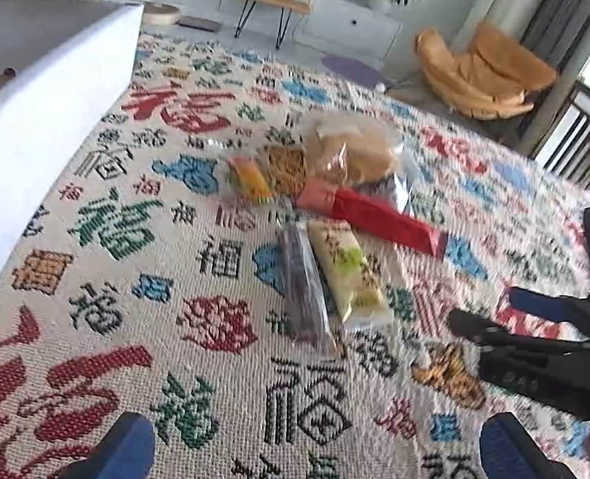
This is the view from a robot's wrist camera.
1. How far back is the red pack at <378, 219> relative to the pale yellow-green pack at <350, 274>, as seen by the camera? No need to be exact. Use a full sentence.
Relative to the camera, the red pack at <378, 219> is deeper than the pale yellow-green pack at <350, 274> by 56 millimeters.
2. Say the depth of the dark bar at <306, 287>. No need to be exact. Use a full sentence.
Looking through the camera, the dark bar at <306, 287> is about 269 millimeters away.
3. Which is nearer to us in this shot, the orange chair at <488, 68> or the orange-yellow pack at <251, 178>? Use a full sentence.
The orange chair at <488, 68> and the orange-yellow pack at <251, 178> differ in depth, and the closer of them is the orange-yellow pack.
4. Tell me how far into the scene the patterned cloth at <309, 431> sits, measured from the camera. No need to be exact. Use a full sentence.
Looking through the camera, the patterned cloth at <309, 431> is about 211 millimeters away.
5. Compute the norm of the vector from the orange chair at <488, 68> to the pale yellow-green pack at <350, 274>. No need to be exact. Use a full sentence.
The real-world distance between the orange chair at <488, 68> and the pale yellow-green pack at <350, 274> is approximately 2370 millimeters.
